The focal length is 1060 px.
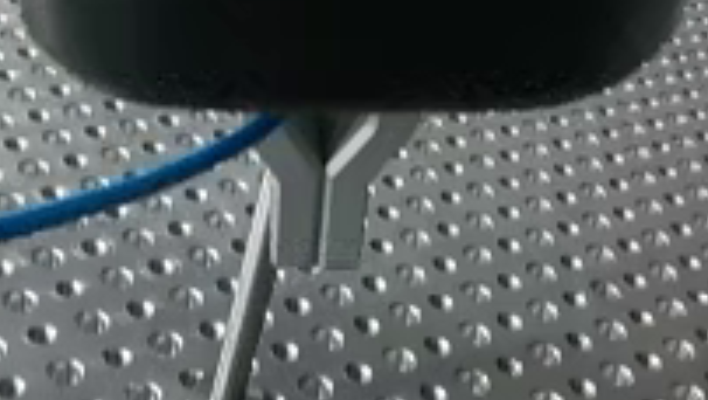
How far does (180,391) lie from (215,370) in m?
0.012

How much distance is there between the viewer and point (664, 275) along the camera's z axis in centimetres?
36.3

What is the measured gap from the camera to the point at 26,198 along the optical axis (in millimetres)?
306

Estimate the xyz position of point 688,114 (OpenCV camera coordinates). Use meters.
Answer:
(0.141, -0.037, 0.471)

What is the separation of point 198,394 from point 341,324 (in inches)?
2.04

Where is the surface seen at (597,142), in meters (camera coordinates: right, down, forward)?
(0.094, -0.023, 0.427)

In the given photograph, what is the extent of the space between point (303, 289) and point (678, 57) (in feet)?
0.961

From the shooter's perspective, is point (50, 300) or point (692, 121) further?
point (692, 121)

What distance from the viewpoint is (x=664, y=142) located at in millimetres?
440

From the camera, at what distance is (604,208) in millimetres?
385

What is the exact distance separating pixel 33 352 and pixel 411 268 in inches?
4.75

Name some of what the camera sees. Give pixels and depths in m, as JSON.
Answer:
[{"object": "slim steel post", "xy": [240, 328], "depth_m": 0.235}]

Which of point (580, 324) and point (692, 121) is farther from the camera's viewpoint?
point (692, 121)

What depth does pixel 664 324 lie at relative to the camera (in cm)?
33.4

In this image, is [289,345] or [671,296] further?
[671,296]

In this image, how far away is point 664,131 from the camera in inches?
17.66

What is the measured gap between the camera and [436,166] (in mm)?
381

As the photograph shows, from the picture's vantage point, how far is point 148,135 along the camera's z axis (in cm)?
35.2
